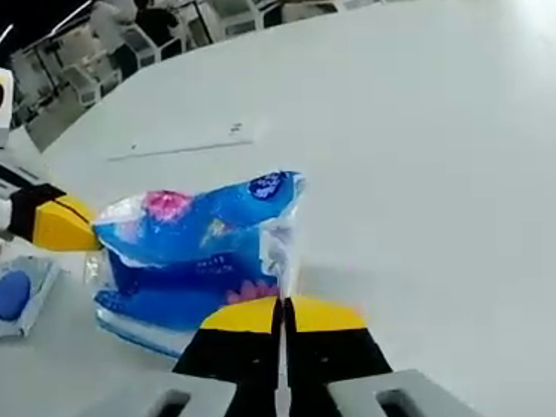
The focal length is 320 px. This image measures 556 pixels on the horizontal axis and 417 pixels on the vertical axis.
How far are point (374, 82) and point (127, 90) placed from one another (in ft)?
2.623

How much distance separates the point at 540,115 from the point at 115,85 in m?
3.461

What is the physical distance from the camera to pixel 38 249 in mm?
353

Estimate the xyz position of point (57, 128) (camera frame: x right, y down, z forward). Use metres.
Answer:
(-3.206, -1.017, 3.643)

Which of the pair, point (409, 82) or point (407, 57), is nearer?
point (409, 82)

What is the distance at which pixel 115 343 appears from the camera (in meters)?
0.213

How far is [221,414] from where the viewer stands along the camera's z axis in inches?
2.16

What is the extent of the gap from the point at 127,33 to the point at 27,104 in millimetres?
3076

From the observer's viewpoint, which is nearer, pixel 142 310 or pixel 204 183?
pixel 142 310

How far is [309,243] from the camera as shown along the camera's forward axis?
0.231 metres

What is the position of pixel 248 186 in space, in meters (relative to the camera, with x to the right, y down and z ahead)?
(-0.016, -0.012, 0.170)

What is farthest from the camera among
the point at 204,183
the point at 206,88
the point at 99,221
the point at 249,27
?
the point at 249,27

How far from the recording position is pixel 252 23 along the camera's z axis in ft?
7.324

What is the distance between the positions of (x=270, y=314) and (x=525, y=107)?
32.4 centimetres

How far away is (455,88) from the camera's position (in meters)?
0.307

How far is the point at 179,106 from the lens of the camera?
21.47 inches

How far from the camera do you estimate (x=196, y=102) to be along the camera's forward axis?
531 millimetres

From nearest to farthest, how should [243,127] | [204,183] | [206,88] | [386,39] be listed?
[204,183]
[243,127]
[386,39]
[206,88]

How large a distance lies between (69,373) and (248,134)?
330mm

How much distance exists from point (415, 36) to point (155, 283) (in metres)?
0.539

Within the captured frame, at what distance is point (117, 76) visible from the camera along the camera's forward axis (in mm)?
2821

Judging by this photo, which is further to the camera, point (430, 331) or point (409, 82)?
point (409, 82)

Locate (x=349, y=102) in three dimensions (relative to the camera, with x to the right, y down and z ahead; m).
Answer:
(0.087, -0.127, 0.358)
